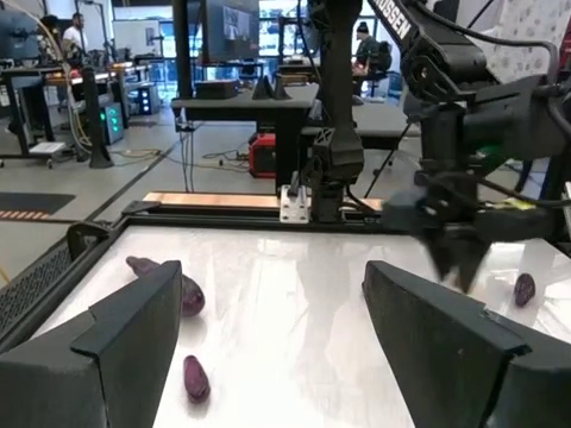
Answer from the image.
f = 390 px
After a quarter turn clockwise of the image, which of the larger purple eggplant at [192, 290] or the dark purple eggplant at [194, 375] lies closer to the right edge? The larger purple eggplant
If the dark purple eggplant at [194, 375] were slid sideways to the farther side edge of the photo, which edge would it reach, right or left? Right
Is the dark purple eggplant at [194, 375] lost if only the right half of the frame is kept? Yes
In a list sorted by increasing x-coordinate, would an object exactly at the image centre come before or after the larger purple eggplant at [192, 290]? After
